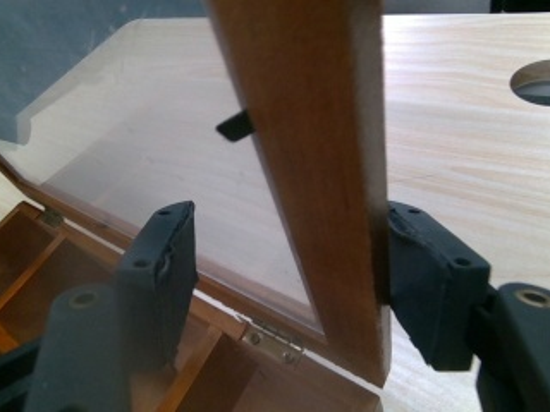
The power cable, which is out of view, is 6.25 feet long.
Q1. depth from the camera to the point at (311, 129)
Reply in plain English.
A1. It's about 5.5cm away.

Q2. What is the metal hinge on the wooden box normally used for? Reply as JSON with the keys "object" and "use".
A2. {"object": "metal hinge", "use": "joining two parts so that one can swing open and closed"}

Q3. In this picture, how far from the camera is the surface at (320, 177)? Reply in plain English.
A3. It's 6.2cm away.

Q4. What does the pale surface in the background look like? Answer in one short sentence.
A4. It is a light surface with a wood-grain pattern.

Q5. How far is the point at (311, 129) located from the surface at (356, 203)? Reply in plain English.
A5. The distance is about 1.5cm.

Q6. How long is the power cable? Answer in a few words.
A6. 6.25 feet

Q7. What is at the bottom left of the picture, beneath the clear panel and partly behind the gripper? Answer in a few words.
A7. A brown wooden box with compartments

